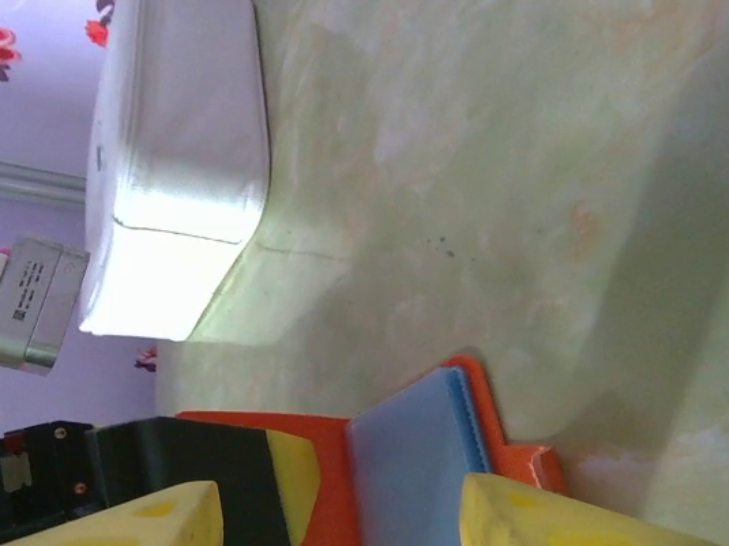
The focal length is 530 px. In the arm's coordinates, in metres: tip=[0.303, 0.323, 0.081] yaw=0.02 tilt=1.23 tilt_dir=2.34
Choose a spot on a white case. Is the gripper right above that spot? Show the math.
White case: pixel (180, 147)
Where the gripper would land: (601, 492)
Error right in the picture ≈ -0.192 m
Error up in the picture ≈ 0.194 m
Picture right, in the arm's axes = (cos(yaw), sin(yaw)) = (cos(0.02), sin(0.02)) = (1.000, 0.020)
Picture up, in the arm's axes = (-sin(yaw), cos(yaw)) = (-0.020, 1.000)
Move = error right × picture right + error up × picture up = -0.192 × (1.000, 0.020) + 0.194 × (-0.020, 1.000) = (-0.196, 0.190) m
Target = tip + move = (0.303, 0.323) + (-0.196, 0.190) = (0.107, 0.513) m
Distance to move = √((-0.196)² + 0.190²) = 0.273 m
Lined up (within 0.02 m)? 0.273 ≥ 0.02, so no
